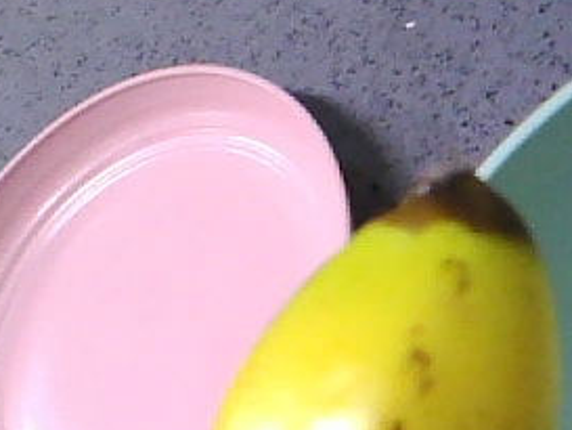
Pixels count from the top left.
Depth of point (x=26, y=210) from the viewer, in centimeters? 41.6
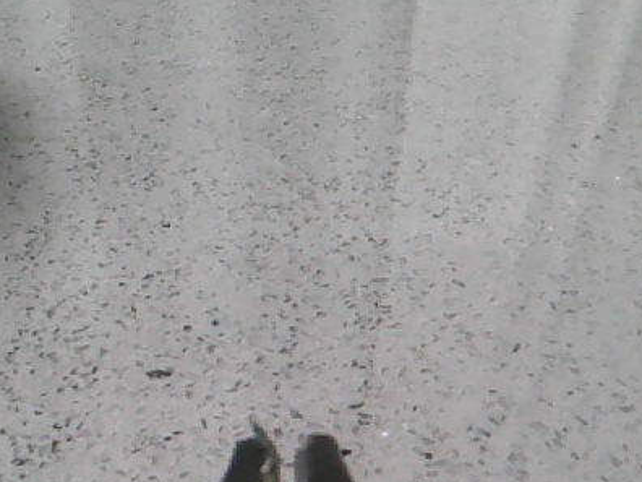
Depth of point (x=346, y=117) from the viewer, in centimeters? 30.7
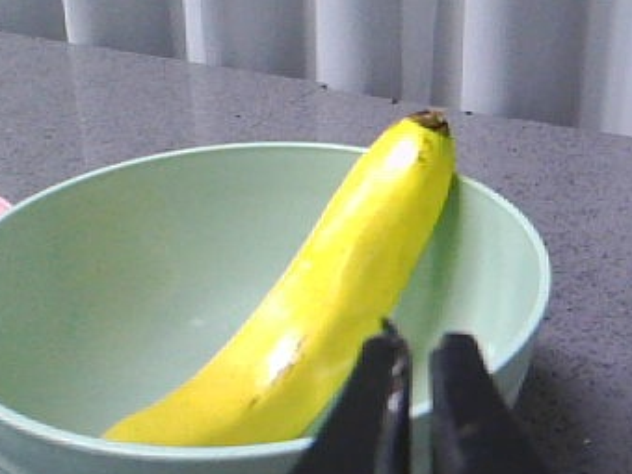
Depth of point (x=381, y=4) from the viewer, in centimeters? 71.6
